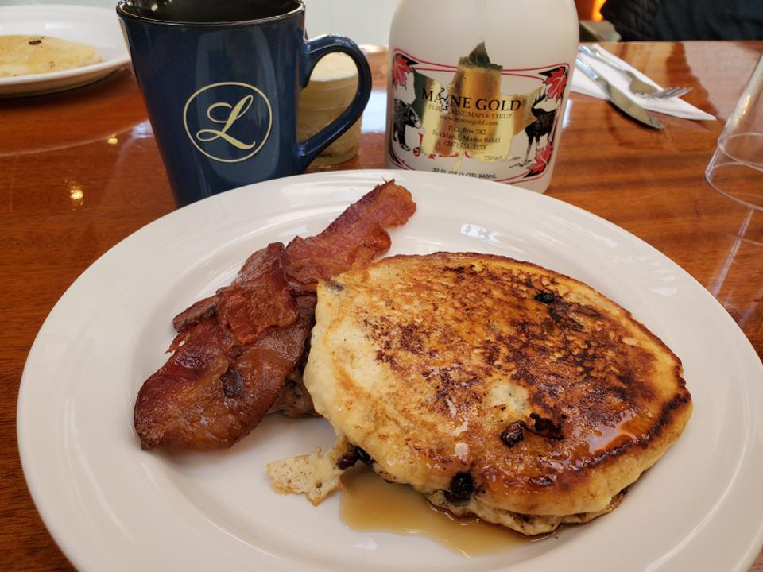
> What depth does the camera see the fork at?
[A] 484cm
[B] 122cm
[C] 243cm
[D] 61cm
D
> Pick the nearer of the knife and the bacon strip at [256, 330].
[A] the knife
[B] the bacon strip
B
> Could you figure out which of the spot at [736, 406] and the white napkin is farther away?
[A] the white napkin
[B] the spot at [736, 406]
A
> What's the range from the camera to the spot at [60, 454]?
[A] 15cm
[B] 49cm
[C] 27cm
C
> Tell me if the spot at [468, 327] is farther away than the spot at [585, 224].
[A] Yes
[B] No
B
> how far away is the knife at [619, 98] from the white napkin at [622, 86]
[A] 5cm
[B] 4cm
B
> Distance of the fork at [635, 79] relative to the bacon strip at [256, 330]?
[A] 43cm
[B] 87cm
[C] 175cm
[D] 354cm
A
